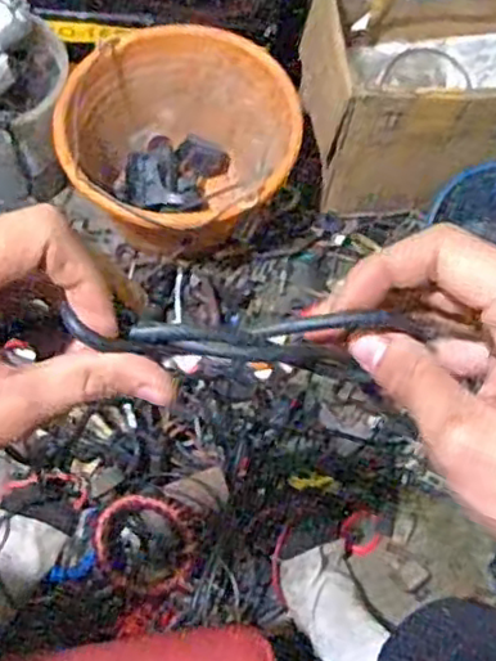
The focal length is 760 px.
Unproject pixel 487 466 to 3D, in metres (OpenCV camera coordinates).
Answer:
(0.073, 0.043, 0.241)

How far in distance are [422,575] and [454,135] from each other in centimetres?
46.7

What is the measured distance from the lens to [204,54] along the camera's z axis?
3.000 feet

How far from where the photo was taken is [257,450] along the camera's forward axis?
78.8 cm

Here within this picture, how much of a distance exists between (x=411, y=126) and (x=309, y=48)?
0.15 metres

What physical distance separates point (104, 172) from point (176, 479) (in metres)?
0.41

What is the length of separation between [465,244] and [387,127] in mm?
622

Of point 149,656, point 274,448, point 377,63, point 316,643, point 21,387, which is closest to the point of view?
point 21,387

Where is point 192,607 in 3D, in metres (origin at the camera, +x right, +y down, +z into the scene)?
(-0.053, 0.262, 0.695)

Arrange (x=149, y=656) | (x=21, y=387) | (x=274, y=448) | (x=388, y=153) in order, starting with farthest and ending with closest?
(x=388, y=153), (x=274, y=448), (x=149, y=656), (x=21, y=387)

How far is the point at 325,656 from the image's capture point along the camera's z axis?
27.52 inches

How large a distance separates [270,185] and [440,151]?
0.21 m

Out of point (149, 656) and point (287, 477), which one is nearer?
point (149, 656)

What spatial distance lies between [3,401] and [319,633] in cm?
56.0

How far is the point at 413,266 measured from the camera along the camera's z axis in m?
0.26

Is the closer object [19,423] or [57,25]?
[19,423]

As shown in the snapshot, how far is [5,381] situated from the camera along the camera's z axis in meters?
0.23

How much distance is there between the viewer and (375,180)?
2.966 feet

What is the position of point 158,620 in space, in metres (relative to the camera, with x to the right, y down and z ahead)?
(-0.084, 0.274, 0.689)

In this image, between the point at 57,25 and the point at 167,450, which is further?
the point at 57,25

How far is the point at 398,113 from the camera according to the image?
2.723ft

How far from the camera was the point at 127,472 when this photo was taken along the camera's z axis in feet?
2.45

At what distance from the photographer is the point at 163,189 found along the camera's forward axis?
91.5 cm
